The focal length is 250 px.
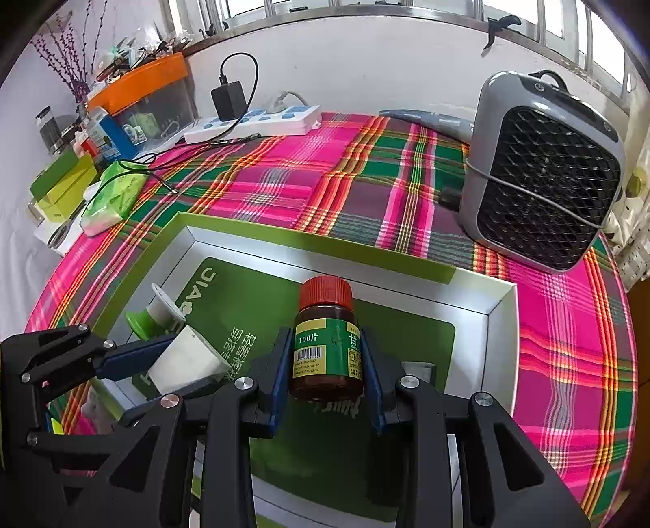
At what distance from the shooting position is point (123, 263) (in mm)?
202

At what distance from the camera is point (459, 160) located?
24.3 centimetres

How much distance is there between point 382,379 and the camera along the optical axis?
0.079m

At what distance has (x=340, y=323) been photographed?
10.4 cm

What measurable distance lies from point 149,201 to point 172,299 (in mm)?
197

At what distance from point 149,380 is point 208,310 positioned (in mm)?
67

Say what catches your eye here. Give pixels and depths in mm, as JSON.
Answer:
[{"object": "plaid tablecloth", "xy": [284, 171], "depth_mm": 243}, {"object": "brown pill bottle", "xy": [327, 345], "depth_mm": 96}]

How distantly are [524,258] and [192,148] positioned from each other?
1.573 ft

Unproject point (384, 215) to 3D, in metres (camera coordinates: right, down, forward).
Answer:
(0.049, -0.045, 0.192)

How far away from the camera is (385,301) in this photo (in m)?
0.145

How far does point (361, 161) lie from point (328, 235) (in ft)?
0.392

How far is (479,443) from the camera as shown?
47mm

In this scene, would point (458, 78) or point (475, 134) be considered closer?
point (475, 134)

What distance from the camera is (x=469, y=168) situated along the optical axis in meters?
0.134

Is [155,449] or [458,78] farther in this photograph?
[458,78]

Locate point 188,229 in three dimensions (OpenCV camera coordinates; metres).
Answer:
(-0.114, -0.037, 0.187)

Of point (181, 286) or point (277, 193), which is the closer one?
point (181, 286)

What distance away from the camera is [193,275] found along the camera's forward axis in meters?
0.175
